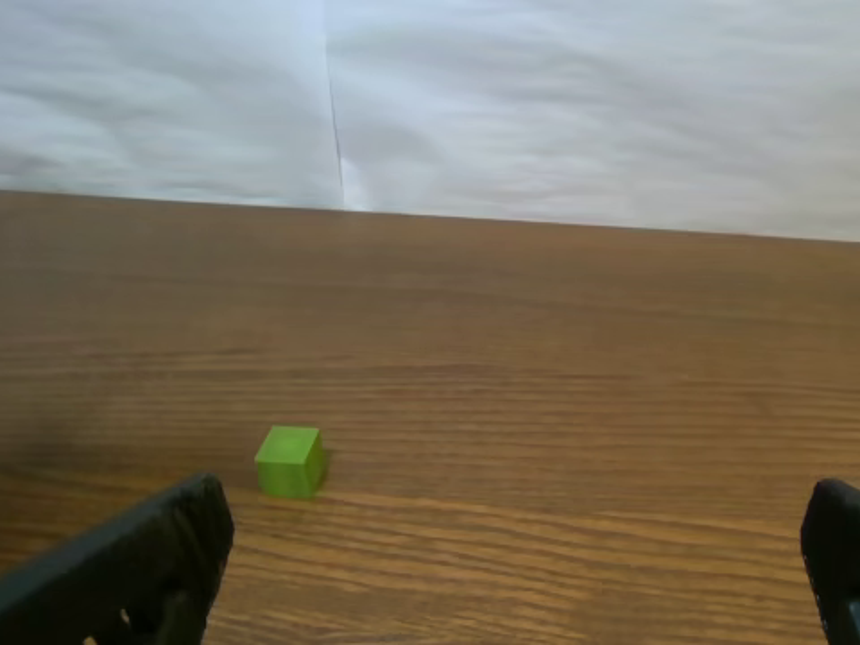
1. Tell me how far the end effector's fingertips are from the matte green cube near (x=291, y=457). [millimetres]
237 mm
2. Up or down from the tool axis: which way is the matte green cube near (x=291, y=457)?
down
